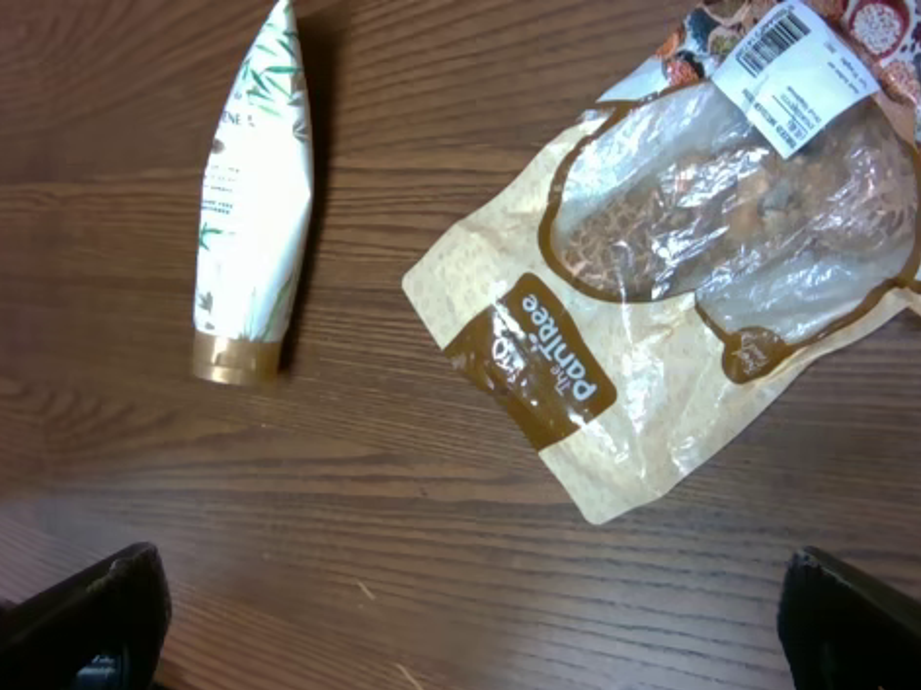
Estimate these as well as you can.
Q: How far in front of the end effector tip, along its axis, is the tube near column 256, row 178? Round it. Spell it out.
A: Twenty-seven centimetres
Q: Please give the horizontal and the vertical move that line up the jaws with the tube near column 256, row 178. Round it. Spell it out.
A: Twelve centimetres to the left, one centimetre up
